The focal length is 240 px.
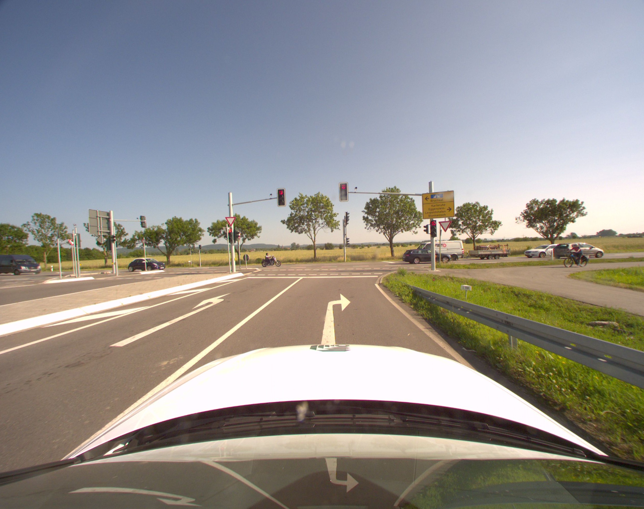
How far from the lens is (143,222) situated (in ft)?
90.6

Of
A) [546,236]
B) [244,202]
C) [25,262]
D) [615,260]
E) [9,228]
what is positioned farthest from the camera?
[9,228]

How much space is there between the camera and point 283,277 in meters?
13.9

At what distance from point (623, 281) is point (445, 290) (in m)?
9.34

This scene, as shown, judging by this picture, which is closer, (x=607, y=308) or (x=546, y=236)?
(x=607, y=308)

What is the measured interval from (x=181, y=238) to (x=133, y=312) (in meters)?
45.8

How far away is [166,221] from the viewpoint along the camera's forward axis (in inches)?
1908

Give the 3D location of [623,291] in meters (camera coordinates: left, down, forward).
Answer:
(-11.39, 1.44, 9.25)

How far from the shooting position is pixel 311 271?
1830 cm

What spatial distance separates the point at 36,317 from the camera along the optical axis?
5.35 m

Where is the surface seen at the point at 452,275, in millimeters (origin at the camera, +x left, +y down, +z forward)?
(-7028, 1266, 13480)

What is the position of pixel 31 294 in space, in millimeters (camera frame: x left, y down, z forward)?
(11966, 1675, 9772)

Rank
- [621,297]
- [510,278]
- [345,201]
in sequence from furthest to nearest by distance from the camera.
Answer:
[345,201] → [510,278] → [621,297]

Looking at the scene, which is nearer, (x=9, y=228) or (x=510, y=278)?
(x=510, y=278)

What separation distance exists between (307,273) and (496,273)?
1184cm

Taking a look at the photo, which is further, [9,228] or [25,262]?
[9,228]

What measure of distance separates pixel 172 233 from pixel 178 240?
113 inches

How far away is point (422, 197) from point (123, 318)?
16621mm

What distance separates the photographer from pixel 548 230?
141 feet

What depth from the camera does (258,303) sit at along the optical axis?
23.2ft

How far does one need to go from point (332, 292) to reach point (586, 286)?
35.7ft

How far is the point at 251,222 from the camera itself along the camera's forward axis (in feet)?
149

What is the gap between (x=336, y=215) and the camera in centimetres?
4399
